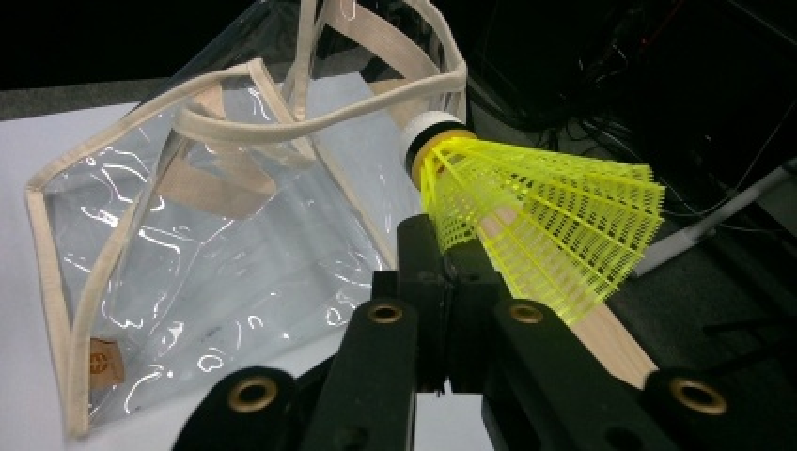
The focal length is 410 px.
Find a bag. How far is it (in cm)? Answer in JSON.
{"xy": [234, 277], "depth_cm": 32.8}
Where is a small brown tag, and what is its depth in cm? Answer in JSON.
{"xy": [106, 367], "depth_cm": 25.2}
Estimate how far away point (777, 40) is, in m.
0.687
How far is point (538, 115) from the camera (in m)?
1.558
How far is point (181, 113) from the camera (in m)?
0.160
